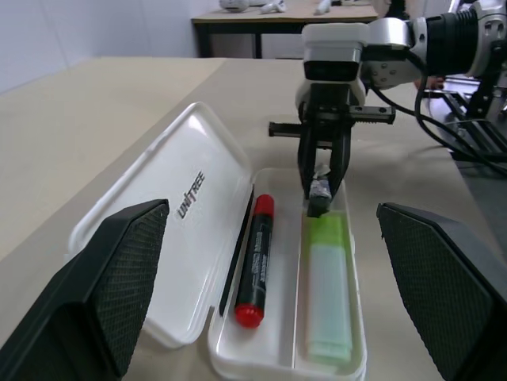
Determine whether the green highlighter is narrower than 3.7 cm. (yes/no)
yes
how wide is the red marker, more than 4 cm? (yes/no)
no
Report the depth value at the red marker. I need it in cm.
18 cm
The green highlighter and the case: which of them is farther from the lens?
the case
